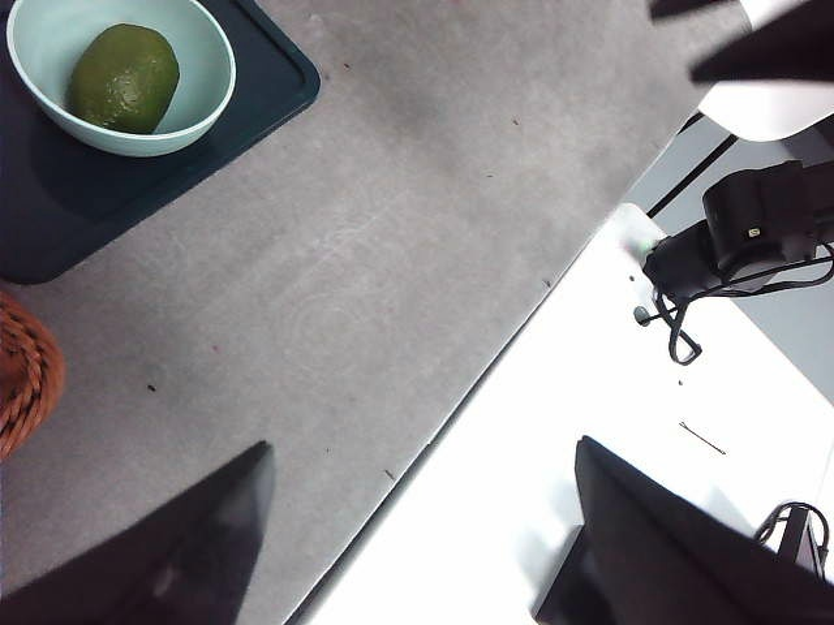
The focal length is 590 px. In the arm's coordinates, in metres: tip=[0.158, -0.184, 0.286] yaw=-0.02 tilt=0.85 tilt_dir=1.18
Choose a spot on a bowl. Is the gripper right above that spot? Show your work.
Bowl: pixel (50, 33)
Where the gripper would land: (257, 536)
Offset right in the picture ≈ -0.159 m
Offset up in the picture ≈ 0.276 m
Picture right, in the arm's axes = (cos(yaw), sin(yaw)) = (cos(-0.02), sin(-0.02)) = (1.000, -0.020)
Picture up, in the arm's axes = (-sin(yaw), cos(yaw)) = (0.020, 1.000)
Move = offset right * picture right + offset up * picture up = -0.159 * (1.000, -0.020) + 0.276 * (0.020, 1.000) = (-0.153, 0.279) m
Target = tip + move = (0.158, -0.184) + (-0.153, 0.279) = (0.005, 0.095) m
Length of the move = sqrt((-0.153)^2 + 0.279^2) = 0.318 m
Lined up (within 0.02 m)? 0.318 >= 0.02, so no
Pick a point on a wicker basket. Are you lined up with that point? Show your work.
Wicker basket: pixel (30, 354)
Where the gripper would land: (257, 536)
Offset right in the picture ≈ -0.120 m
Offset up in the picture ≈ 0.074 m
Picture right, in the arm's axes = (cos(yaw), sin(yaw)) = (cos(-0.02), sin(-0.02)) = (1.000, -0.020)
Picture up, in the arm's axes = (-sin(yaw), cos(yaw)) = (0.020, 1.000)
Move = offset right * picture right + offset up * picture up = -0.120 * (1.000, -0.020) + 0.074 * (0.020, 1.000) = (-0.119, 0.076) m
Target = tip + move = (0.158, -0.184) + (-0.119, 0.076) = (0.039, -0.108) m
Length of the move = sqrt((-0.119)^2 + 0.076^2) = 0.141 m
Lined up (within 0.02 m)? 0.141 >= 0.02, so no
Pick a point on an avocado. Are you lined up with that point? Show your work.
Avocado: pixel (125, 77)
Where the gripper would land: (257, 536)
Offset right in the picture ≈ -0.111 m
Offset up in the picture ≈ 0.252 m
Picture right, in the arm's axes = (cos(yaw), sin(yaw)) = (cos(-0.02), sin(-0.02)) = (1.000, -0.020)
Picture up, in the arm's axes = (-sin(yaw), cos(yaw)) = (0.020, 1.000)
Move = offset right * picture right + offset up * picture up = -0.111 * (1.000, -0.020) + 0.252 * (0.020, 1.000) = (-0.106, 0.254) m
Target = tip + move = (0.158, -0.184) + (-0.106, 0.254) = (0.052, 0.070) m
Length of the move = sqrt((-0.106)^2 + 0.254^2) = 0.275 m
Lined up (within 0.02 m)? 0.275 >= 0.02, so no
